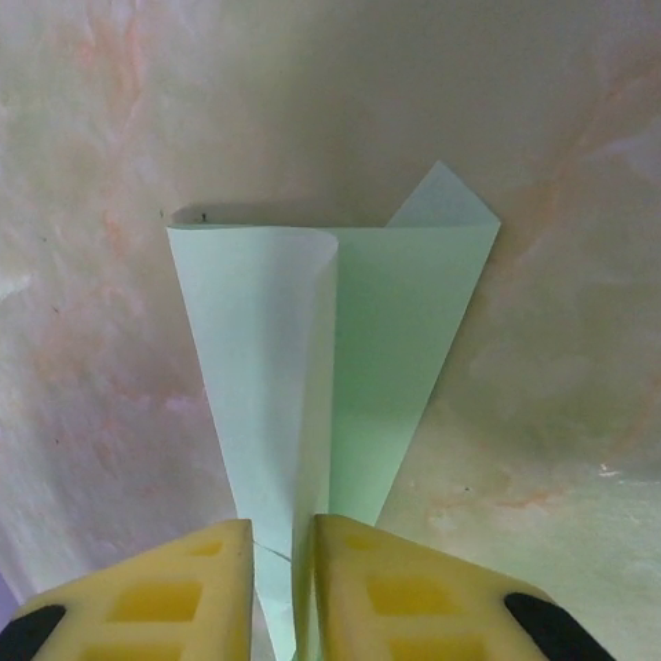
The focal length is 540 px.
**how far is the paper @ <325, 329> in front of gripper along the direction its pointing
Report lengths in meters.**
0.034

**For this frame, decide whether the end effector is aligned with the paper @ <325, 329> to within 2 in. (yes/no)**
yes

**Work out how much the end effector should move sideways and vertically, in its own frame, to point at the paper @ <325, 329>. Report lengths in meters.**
right 0.009; up 0.025

